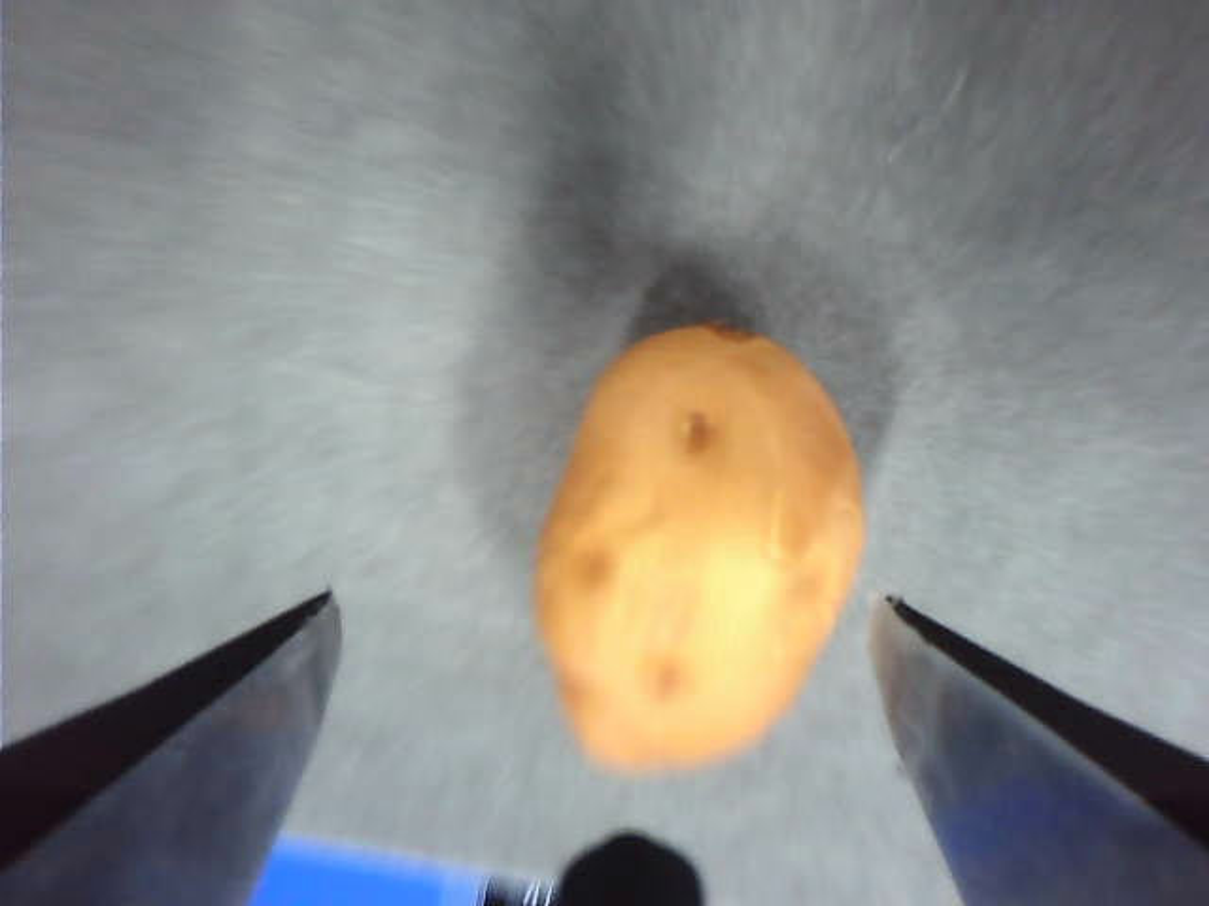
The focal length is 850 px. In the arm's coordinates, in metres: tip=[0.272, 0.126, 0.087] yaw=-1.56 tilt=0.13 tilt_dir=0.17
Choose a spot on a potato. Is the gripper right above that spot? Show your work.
Potato: at (701, 540)
Going straight down, the gripper lands at: (621, 550)
Gap right in the image ≈ 0.015 m
Gap up in the image ≈ 0.004 m
Image right, in the arm's axes = (cos(yaw), sin(yaw)) = (cos(-1.56), sin(-1.56)) = (0.011, -1.000)
Image up, in the arm's axes = (-sin(yaw), cos(yaw)) = (1.000, 0.011)
Move = gap right × image right + gap up × image up = 0.015 × (0.011, -1.000) + 0.004 × (1.000, 0.011) = (0.004, -0.015) m
Goal = tip + move = (0.272, 0.126) + (0.004, -0.015) = (0.276, 0.111) m
Distance to move = √(0.004² + (-0.015)²) = 0.016 m
Lined up (within 0.02 m)? 0.016 < 0.02, so yes
